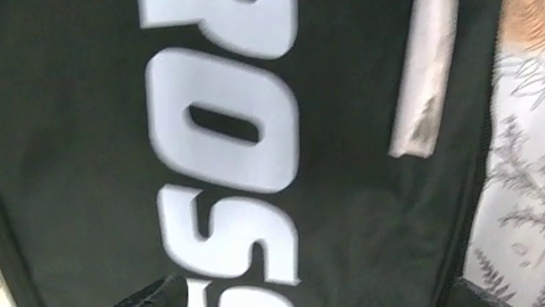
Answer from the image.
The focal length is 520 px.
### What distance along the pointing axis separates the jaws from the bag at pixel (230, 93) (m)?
0.075 m

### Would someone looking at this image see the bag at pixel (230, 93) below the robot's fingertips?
no

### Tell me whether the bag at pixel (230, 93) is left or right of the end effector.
left

